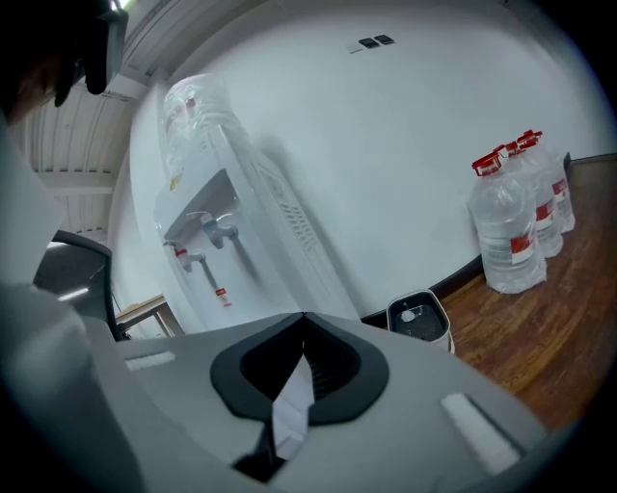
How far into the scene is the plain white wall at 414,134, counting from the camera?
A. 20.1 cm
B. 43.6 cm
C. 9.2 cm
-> B. 43.6 cm
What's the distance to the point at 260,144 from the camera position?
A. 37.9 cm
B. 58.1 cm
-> B. 58.1 cm
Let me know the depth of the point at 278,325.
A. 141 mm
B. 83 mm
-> B. 83 mm
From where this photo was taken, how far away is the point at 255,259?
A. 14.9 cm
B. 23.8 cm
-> B. 23.8 cm
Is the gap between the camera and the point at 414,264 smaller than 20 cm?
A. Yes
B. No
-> B. No
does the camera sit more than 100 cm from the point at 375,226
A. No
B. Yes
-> A. No
